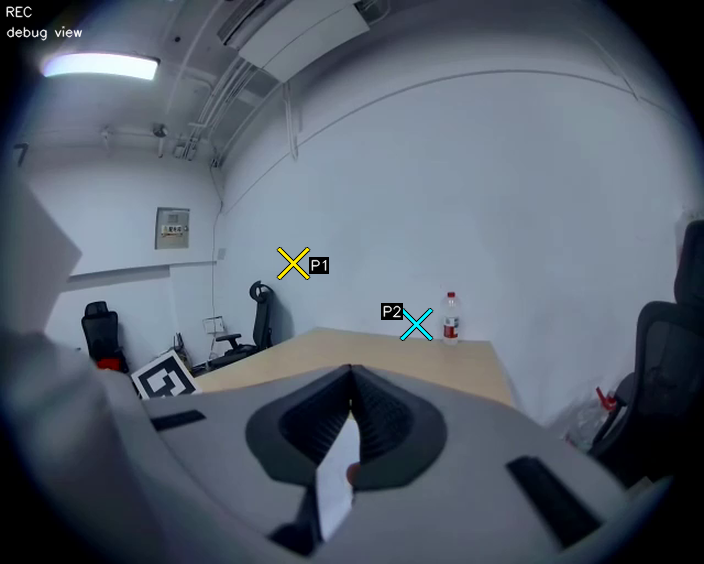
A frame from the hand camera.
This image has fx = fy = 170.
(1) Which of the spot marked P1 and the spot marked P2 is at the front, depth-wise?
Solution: the spot marked P2
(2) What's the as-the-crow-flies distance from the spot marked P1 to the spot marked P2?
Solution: approx. 89.4 cm
